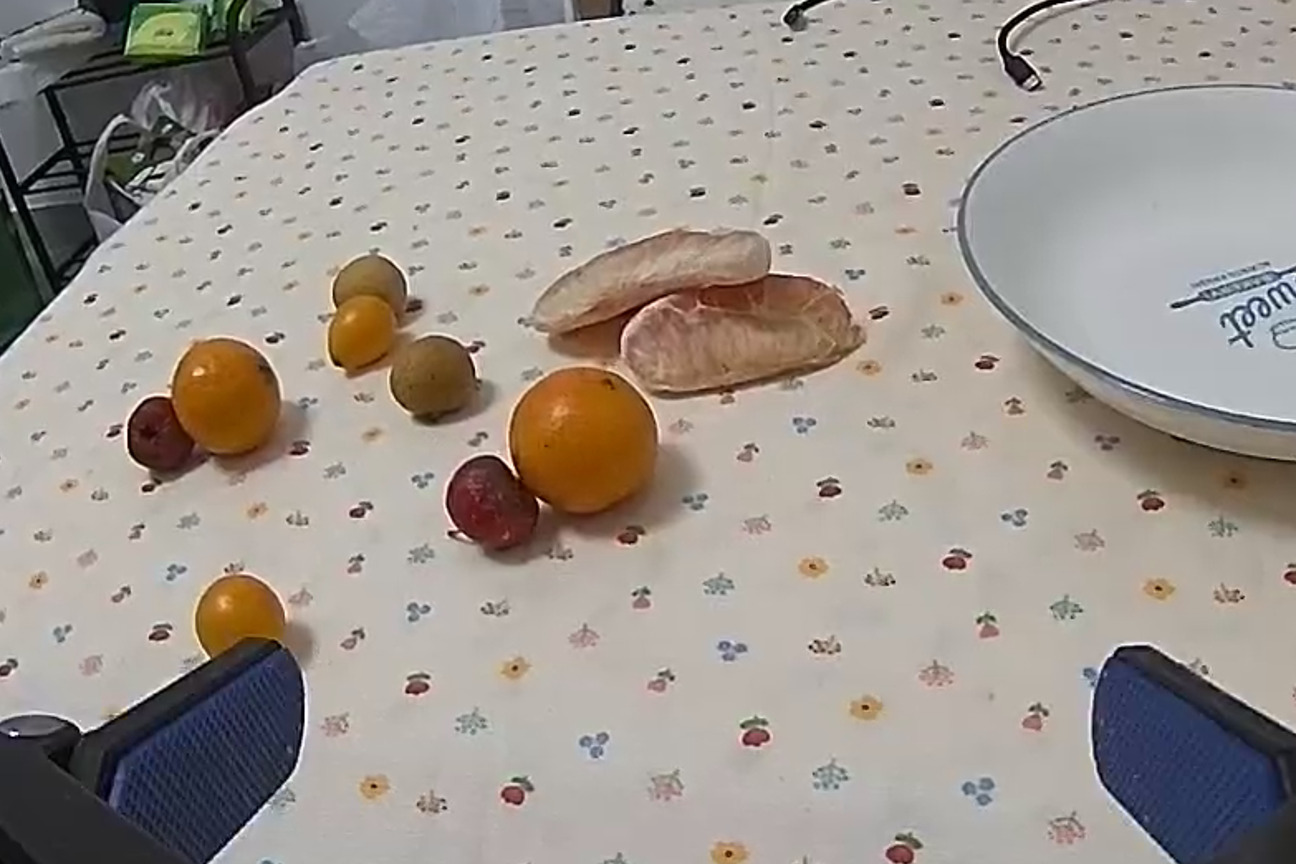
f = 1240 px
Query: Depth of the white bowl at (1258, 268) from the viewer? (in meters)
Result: Depth: 0.39m.
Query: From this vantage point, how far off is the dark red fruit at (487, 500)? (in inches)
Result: Its depth is about 13in.
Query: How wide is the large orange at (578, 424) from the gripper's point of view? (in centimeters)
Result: Something like 4cm.
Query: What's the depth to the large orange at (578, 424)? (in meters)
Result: 0.34m or so.
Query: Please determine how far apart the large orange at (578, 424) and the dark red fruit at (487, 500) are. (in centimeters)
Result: Roughly 3cm.
